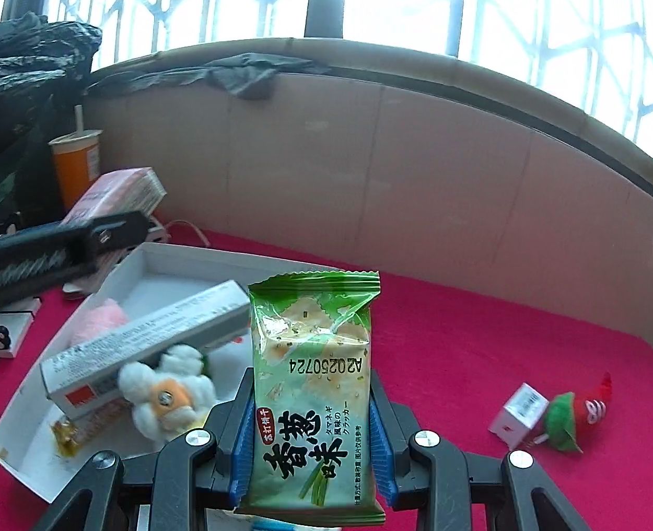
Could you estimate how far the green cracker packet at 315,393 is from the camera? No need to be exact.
Along the camera's viewing axis, the green cracker packet at 315,393 is 0.10 meters out.
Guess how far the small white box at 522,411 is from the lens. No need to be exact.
Relative to the camera, the small white box at 522,411 sits at a depth of 0.22 meters.
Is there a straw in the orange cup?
Yes, there is
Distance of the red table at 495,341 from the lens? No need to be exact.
The red table at 495,341 sits 0.35 meters from the camera.
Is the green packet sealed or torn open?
Sealed
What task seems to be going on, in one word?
Sorting
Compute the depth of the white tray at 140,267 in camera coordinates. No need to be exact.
From the viewpoint of this photo, the white tray at 140,267 is 0.35 meters away.
